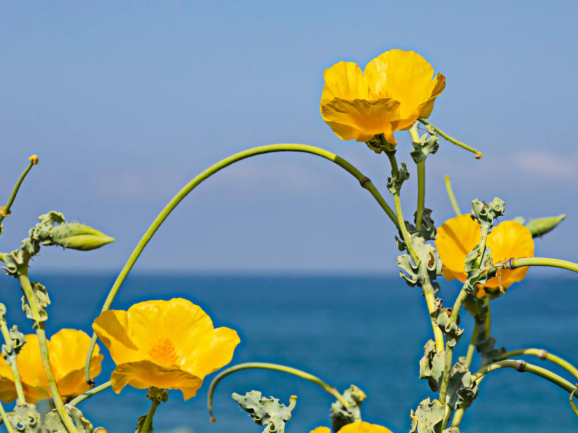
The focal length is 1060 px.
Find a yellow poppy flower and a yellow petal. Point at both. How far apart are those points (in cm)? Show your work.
Yellow poppy flower: pixel (163, 345), depth ~ 57.8 cm
Yellow petal: pixel (154, 378), depth ~ 53.3 cm
Offset in the image plane ~ 1.3 cm
Depth offset = 57.8 - 53.3 = 4.5 cm
Distance = sqrt(offset in the image plane**2 + depth offset**2) = sqrt(1.3**2 + 4.5**2) = 4.7 cm
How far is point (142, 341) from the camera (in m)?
0.569
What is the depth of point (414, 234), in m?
0.601
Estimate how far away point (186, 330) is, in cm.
58.3
